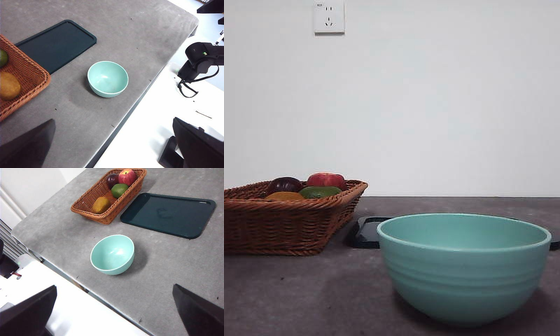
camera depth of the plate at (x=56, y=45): 55 cm
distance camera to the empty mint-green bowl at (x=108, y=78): 52 cm
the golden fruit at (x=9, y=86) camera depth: 38 cm
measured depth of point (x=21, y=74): 45 cm
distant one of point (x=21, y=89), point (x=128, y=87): point (x=128, y=87)
